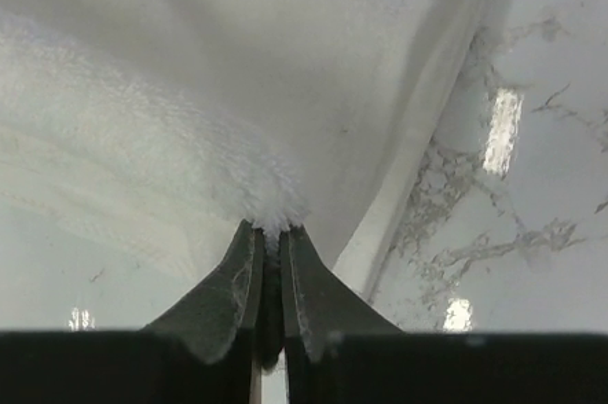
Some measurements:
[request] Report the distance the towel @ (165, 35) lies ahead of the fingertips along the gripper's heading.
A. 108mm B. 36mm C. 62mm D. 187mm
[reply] A.
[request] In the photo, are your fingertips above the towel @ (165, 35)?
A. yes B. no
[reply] B.
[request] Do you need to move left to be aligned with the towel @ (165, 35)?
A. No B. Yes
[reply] B.
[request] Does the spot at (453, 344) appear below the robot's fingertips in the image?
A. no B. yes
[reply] B.
